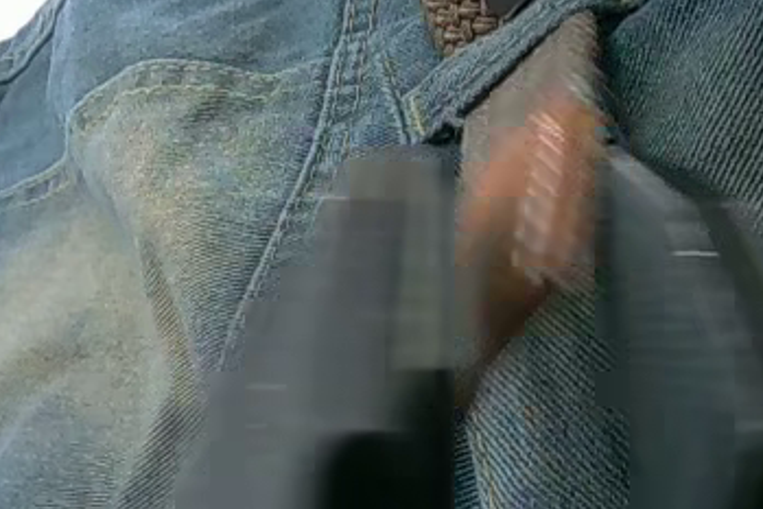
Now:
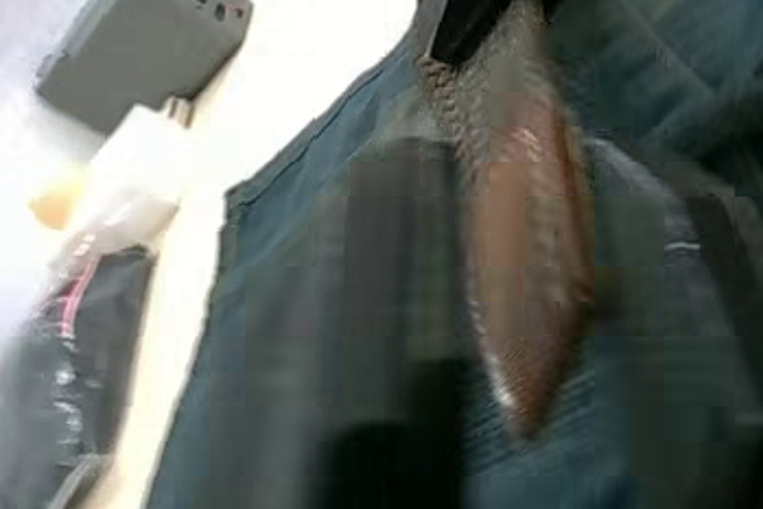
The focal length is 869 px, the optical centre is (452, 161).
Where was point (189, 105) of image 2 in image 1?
out of view
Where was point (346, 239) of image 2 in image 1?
on the gripper
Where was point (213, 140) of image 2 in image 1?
out of view
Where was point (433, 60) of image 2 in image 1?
moved
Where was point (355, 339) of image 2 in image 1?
on the gripper
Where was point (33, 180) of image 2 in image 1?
out of view
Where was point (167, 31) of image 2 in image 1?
out of view
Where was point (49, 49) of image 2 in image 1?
out of view
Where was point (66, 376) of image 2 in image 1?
out of view
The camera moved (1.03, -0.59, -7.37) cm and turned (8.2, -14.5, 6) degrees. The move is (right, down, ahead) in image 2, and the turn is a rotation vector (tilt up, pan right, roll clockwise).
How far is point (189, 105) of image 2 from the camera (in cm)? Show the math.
Same point in image 1: out of view, so can't triangulate
Estimated depth ≈ 77.3 cm
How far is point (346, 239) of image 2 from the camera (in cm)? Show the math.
Same point in image 1: it moves with the camera, so can't triangulate
Estimated depth ≈ 7.2 cm
